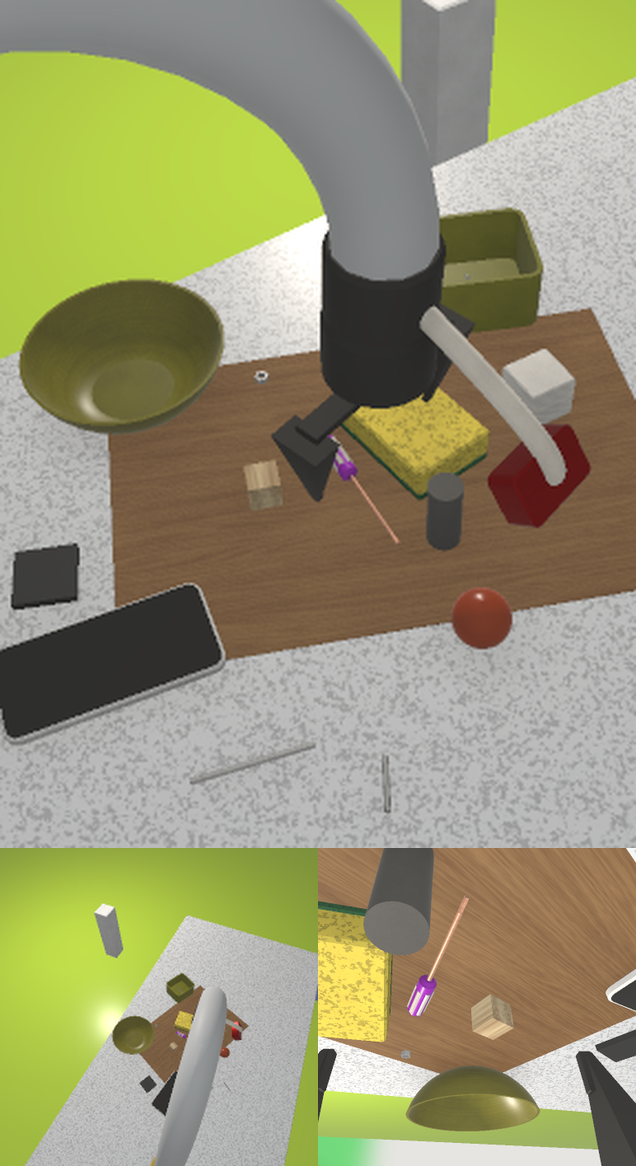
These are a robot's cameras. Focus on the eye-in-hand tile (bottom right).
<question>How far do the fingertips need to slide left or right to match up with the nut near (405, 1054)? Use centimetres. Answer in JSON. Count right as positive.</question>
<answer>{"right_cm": -5.4}</answer>
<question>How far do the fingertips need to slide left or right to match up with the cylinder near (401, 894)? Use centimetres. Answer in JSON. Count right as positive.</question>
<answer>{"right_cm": -2.0}</answer>
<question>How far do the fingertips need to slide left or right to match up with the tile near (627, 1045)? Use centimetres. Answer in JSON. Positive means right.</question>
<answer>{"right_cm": 18.0}</answer>
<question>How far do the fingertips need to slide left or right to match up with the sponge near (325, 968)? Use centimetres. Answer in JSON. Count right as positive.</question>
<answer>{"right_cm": -7.5}</answer>
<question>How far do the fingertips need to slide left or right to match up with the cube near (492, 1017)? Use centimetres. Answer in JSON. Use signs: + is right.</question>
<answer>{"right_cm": 2.9}</answer>
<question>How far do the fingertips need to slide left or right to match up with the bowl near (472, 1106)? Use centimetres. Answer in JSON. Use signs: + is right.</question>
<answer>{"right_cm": 2.7}</answer>
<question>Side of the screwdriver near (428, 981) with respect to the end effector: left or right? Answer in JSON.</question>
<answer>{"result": "left"}</answer>
